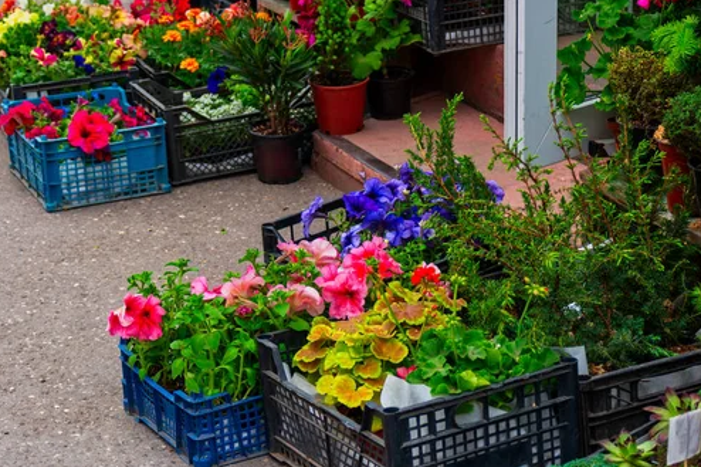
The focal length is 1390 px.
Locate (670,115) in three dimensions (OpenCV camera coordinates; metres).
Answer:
(1.13, -0.42, 4.88)

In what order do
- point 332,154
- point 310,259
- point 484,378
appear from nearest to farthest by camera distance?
point 484,378, point 310,259, point 332,154

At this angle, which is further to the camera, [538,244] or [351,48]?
[351,48]

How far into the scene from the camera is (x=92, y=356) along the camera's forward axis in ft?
18.3

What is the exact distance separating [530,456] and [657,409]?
1.72ft

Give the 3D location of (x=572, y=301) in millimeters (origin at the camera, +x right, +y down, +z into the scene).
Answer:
(722, 221, 4504)

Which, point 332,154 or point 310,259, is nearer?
point 310,259

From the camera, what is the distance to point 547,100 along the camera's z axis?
6603mm

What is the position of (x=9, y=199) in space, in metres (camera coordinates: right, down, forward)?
(-1.82, -0.18, 7.42)

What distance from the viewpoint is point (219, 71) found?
25.5 feet

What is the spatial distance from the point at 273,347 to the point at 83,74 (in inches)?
153

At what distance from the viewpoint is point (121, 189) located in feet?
23.9

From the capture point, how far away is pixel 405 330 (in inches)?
182

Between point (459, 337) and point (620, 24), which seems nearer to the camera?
point (459, 337)

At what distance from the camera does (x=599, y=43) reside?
246 inches

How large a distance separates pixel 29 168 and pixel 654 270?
3.89 m

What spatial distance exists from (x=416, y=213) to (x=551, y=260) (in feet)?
3.31

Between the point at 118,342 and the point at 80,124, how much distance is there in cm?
174

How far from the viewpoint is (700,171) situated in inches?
193

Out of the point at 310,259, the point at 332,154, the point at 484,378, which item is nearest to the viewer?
the point at 484,378

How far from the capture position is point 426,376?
421 centimetres

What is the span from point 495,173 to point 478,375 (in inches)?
109

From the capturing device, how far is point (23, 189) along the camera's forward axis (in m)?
7.56
